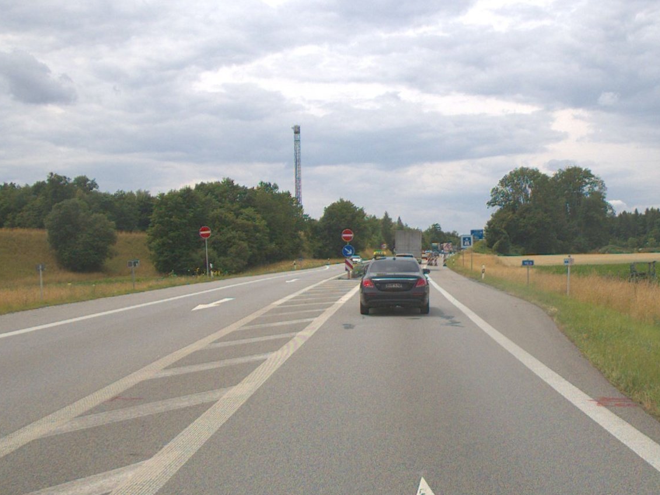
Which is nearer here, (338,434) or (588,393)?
(338,434)

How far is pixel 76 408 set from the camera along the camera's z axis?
373 inches

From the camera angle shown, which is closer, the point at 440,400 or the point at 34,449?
the point at 34,449

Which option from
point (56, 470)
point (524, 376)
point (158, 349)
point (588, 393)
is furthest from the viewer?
point (158, 349)

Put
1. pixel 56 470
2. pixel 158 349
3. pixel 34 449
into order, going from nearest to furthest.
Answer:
pixel 56 470 → pixel 34 449 → pixel 158 349

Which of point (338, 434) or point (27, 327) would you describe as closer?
point (338, 434)

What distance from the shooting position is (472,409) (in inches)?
366

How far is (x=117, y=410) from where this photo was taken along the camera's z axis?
9383mm

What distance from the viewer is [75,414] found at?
29.9 ft

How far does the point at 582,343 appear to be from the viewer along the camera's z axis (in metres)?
15.7

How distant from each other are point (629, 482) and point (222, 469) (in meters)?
2.83

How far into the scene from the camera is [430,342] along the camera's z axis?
16.5 m

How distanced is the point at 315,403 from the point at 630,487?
4.15 m

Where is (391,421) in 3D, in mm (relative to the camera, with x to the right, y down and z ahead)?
(567, 1511, 8587)

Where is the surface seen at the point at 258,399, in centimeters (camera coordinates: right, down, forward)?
(-75, 154, 1005)

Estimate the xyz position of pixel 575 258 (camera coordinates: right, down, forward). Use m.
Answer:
(7.90, 0.33, 29.79)

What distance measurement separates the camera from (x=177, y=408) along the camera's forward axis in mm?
9478

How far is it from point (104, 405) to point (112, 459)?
104 inches

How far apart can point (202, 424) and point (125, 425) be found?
2.16 feet

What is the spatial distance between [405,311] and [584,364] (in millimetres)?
12146

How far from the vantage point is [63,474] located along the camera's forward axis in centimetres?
661

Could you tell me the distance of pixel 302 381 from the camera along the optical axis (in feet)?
37.5

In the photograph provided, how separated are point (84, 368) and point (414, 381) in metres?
4.50
